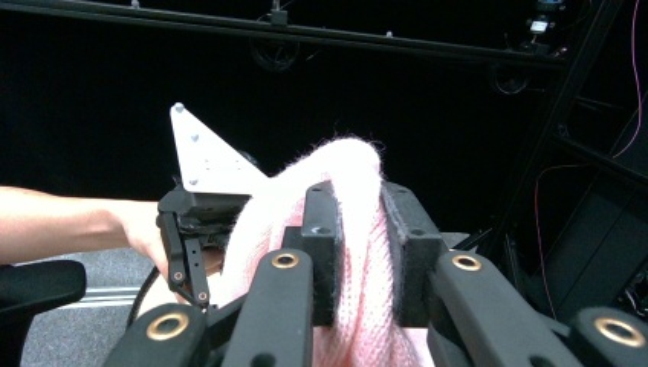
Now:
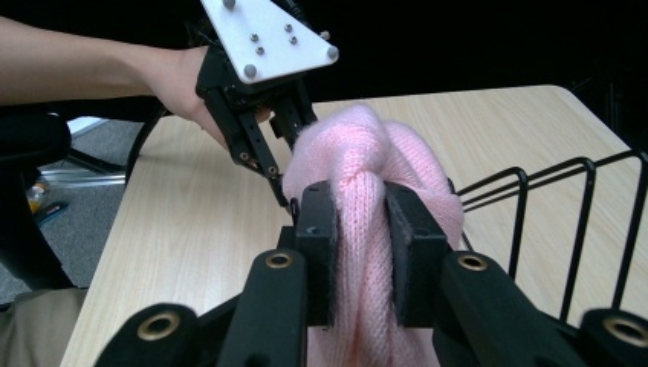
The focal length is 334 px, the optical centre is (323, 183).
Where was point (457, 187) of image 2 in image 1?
hidden
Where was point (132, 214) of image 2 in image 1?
hidden
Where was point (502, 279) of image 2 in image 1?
on the gripper
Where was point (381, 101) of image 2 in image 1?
hidden
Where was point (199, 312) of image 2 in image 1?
out of view
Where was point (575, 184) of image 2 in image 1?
hidden
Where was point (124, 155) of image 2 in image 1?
hidden
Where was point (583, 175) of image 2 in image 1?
hidden
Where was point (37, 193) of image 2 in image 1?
out of view
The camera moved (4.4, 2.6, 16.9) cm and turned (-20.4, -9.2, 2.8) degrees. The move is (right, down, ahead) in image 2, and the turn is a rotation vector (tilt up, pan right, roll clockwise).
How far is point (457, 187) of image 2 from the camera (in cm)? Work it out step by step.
In image 1: hidden, so can't triangulate
Depth ≈ 37.3 cm
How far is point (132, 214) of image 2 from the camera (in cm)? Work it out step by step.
In image 1: hidden, so can't triangulate
Depth ≈ 35.2 cm
